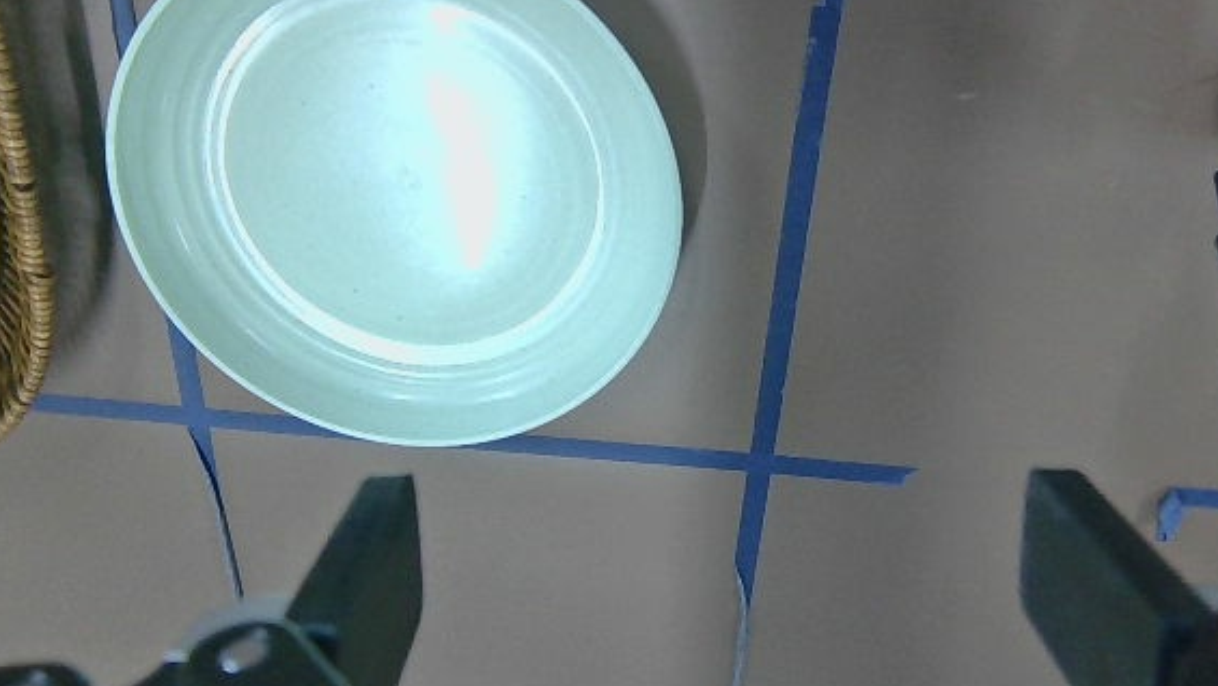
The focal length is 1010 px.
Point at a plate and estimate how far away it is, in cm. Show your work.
Position in the image: (393, 167)
Endpoints: (142, 21), (645, 336)
Size in the image = sqrt((645 - 142)^2 + (336 - 21)^2) = 593 px
Real size ≈ 19.2 cm
Depth = focal length * real size / size in the image = 1010 * 19.2 / 593 = 32.7 cm
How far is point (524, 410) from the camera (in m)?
0.38
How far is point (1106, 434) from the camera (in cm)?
39.7
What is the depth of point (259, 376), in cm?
37.8
